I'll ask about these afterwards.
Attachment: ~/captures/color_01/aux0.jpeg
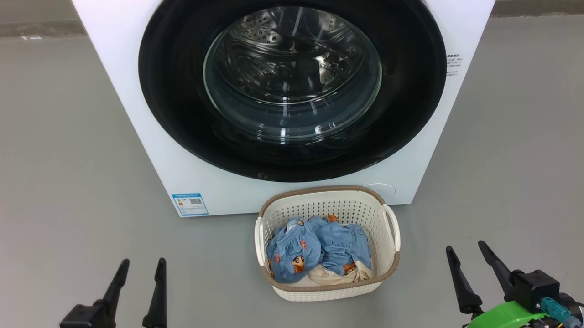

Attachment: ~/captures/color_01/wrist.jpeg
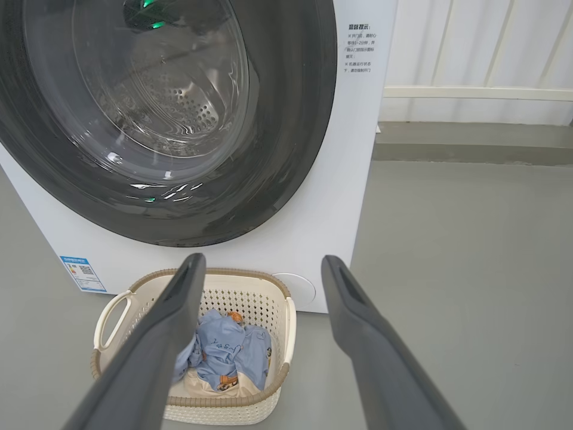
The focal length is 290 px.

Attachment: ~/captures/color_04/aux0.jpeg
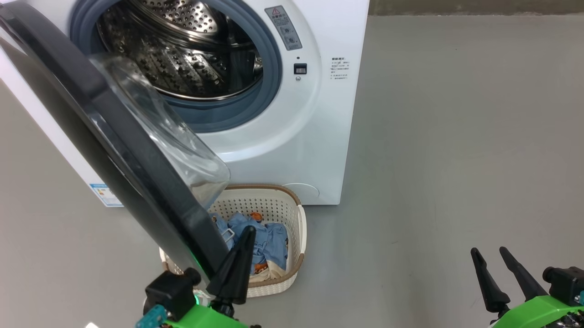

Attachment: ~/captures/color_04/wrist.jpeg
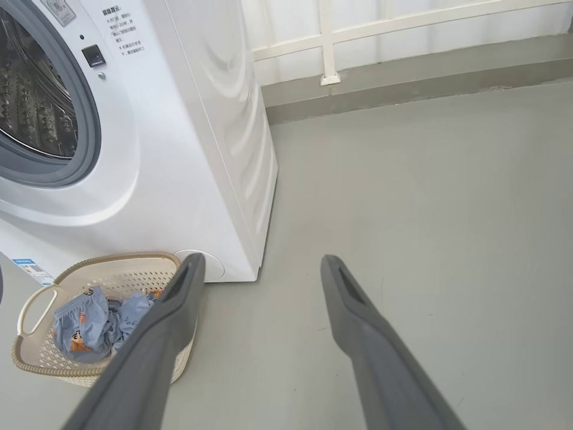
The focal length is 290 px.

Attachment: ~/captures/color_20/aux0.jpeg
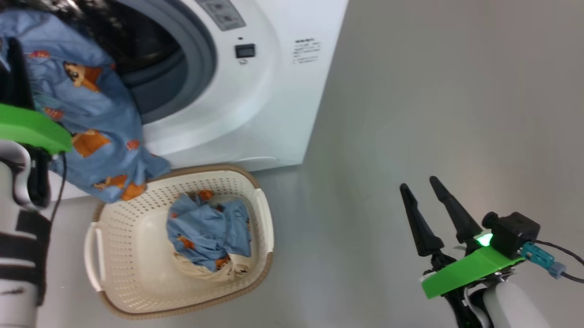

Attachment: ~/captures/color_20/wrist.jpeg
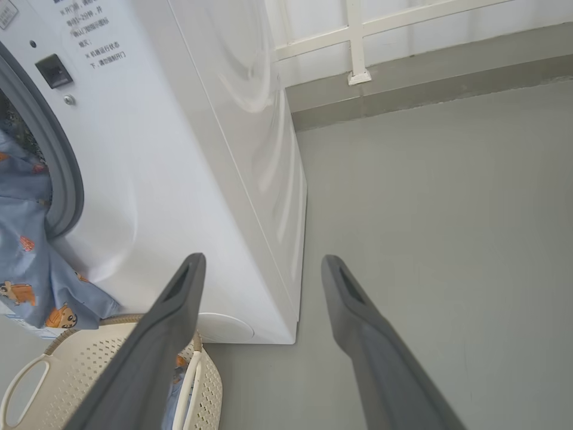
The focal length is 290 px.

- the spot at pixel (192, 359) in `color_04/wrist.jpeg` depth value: 49.3 centimeters
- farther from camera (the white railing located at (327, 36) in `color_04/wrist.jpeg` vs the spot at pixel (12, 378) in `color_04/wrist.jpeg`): the white railing located at (327, 36) in `color_04/wrist.jpeg`
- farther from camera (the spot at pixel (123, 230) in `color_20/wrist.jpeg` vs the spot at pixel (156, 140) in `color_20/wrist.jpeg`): the spot at pixel (123, 230) in `color_20/wrist.jpeg`
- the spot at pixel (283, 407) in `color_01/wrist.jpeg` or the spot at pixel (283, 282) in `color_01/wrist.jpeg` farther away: the spot at pixel (283, 282) in `color_01/wrist.jpeg`
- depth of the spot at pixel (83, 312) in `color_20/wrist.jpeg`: 38.2 centimeters
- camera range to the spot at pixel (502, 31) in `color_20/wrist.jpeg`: 96.2 centimeters
